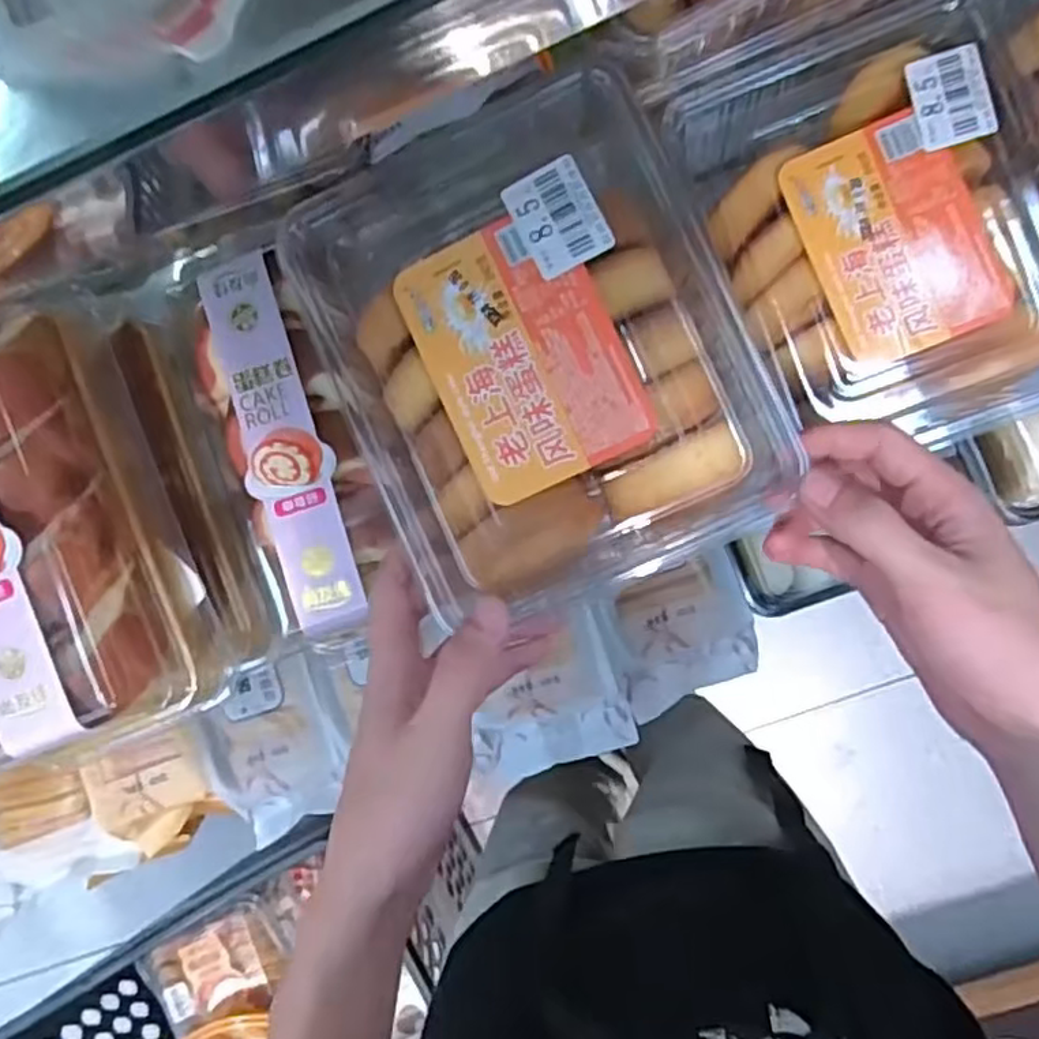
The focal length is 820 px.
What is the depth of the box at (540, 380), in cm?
32.8
